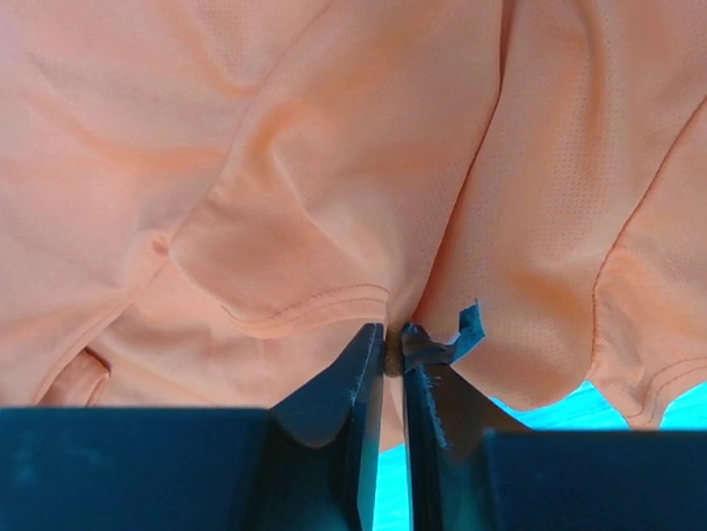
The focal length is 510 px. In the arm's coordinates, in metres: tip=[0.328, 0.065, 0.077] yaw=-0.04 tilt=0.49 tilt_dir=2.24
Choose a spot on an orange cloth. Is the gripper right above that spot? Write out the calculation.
Orange cloth: pixel (246, 160)
Going straight down, the gripper lands at: (413, 299)
Gap right in the image ≈ -0.063 m
Gap up in the image ≈ 0.039 m
Image right, in the arm's axes = (cos(yaw), sin(yaw)) = (cos(-0.04), sin(-0.04)) = (0.999, -0.040)
Image up, in the arm's axes = (-sin(yaw), cos(yaw)) = (0.040, 0.999)
Move = gap right * image right + gap up * image up = -0.063 * (0.999, -0.040) + 0.039 * (0.040, 0.999) = (-0.061, 0.041) m
New position = tip + move = (0.328, 0.065) + (-0.061, 0.041) = (0.267, 0.106) m
Length of the move = sqrt((-0.061)^2 + 0.041^2) = 0.073 m
Lined up (within 0.02 m)? 0.073 >= 0.02, so no
